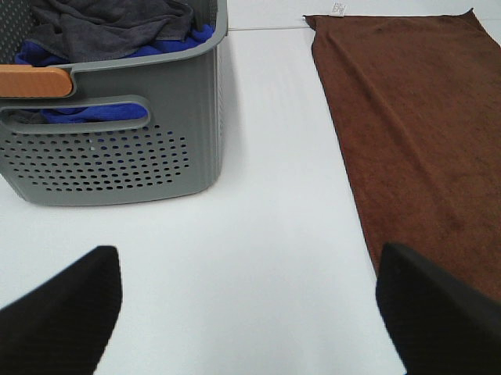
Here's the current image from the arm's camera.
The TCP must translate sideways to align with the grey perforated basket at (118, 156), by 12 cm left.
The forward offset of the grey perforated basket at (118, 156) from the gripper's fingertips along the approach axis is 25 cm.
